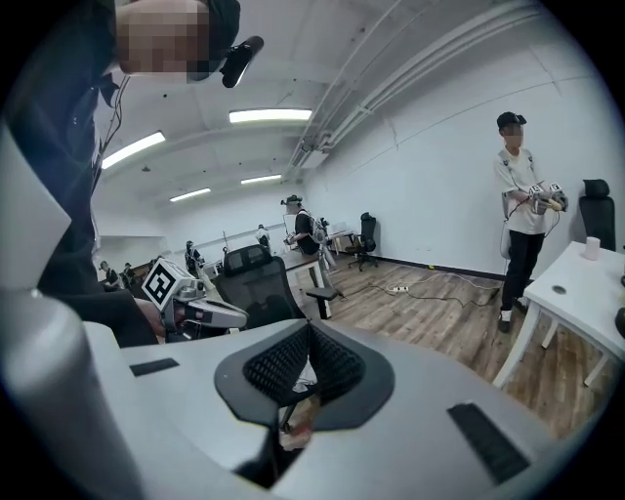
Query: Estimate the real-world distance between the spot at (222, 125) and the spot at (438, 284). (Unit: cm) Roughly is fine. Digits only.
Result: 462
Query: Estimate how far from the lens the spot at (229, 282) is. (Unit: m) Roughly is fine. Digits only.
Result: 0.94
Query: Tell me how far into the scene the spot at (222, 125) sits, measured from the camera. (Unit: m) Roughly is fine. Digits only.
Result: 2.16
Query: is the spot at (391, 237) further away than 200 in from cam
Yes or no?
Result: No
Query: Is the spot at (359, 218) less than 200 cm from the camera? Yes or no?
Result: No
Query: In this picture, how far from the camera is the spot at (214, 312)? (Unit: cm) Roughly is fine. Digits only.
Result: 20
